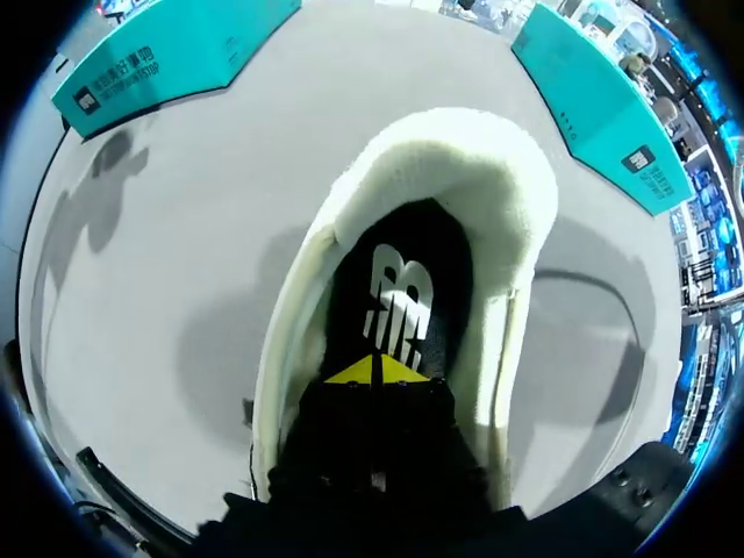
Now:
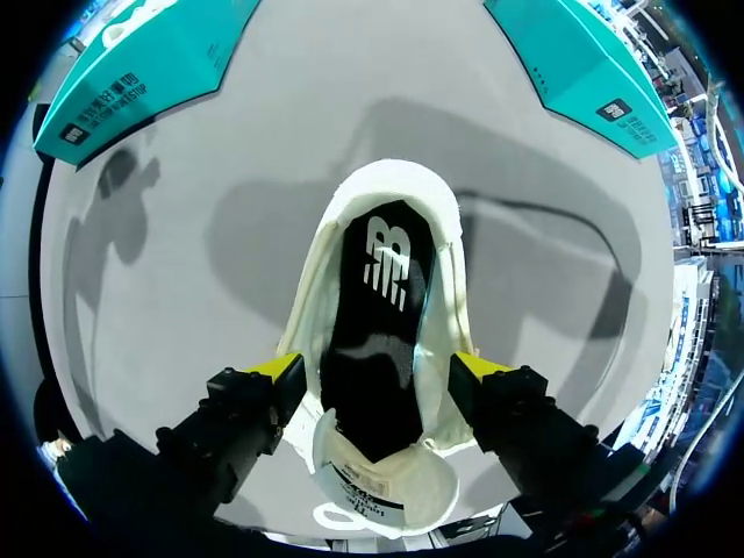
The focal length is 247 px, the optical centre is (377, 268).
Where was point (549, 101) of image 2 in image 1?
[576, 149]
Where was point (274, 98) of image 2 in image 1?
[283, 105]
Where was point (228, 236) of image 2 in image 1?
[195, 248]
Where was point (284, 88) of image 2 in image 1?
[295, 98]
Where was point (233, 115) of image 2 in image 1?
[235, 116]
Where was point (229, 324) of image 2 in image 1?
[177, 351]
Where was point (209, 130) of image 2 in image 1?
[208, 128]
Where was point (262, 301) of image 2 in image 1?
[216, 334]
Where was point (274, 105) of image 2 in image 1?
[281, 112]
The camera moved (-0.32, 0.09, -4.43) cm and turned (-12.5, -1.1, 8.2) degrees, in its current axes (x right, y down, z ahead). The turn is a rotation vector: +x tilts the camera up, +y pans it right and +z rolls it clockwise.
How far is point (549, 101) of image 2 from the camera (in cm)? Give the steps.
Match in image 1: (576, 149)
Lens distortion: too large to triangulate
Estimated depth: about 21.0 cm
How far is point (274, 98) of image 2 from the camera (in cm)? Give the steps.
Match in image 1: (283, 105)
Lens distortion: too large to triangulate
Estimated depth: about 19.0 cm
